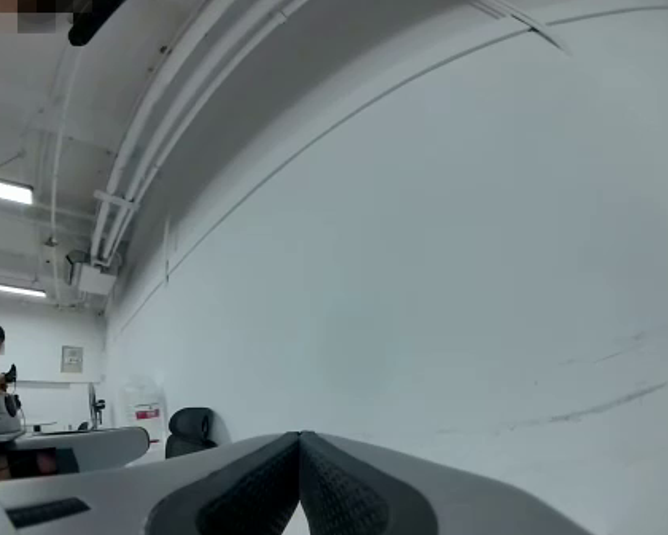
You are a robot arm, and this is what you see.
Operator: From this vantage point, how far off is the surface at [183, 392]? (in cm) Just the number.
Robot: 116.5
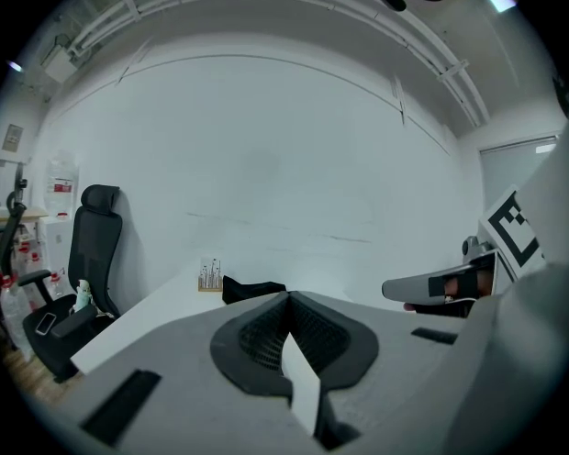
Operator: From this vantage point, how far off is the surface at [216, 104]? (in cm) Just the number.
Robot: 56.4
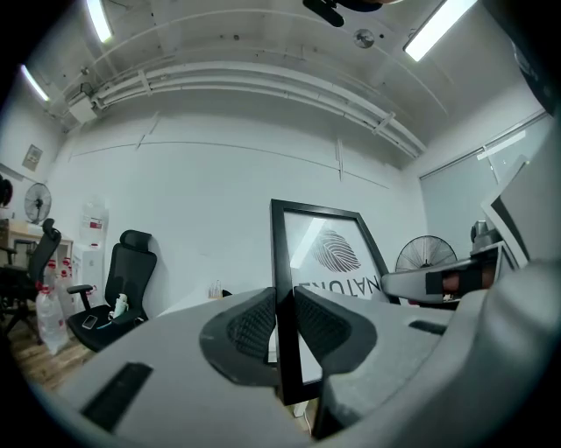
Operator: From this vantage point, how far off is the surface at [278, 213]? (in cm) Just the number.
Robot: 15.1
